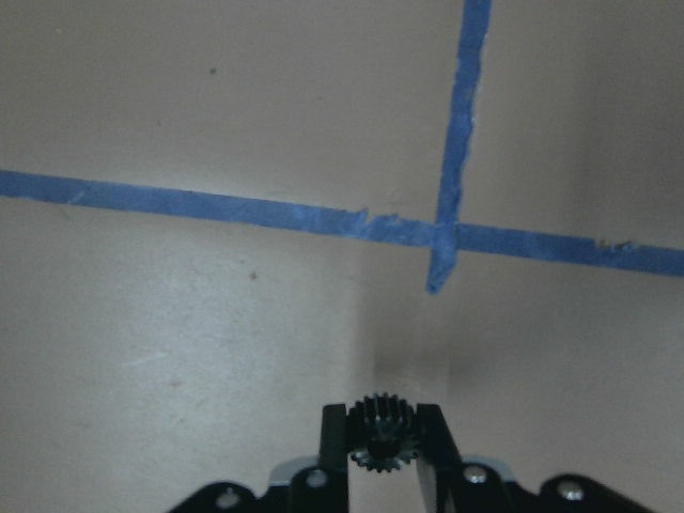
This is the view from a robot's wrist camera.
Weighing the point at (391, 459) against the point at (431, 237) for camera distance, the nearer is the point at (391, 459).
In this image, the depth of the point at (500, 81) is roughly 18.1 centimetres.
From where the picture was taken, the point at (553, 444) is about 18.9 centimetres away.
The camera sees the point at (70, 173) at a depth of 19.0 centimetres.
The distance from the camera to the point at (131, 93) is 18.7 centimetres.
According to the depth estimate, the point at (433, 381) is 18.9 centimetres from the camera.
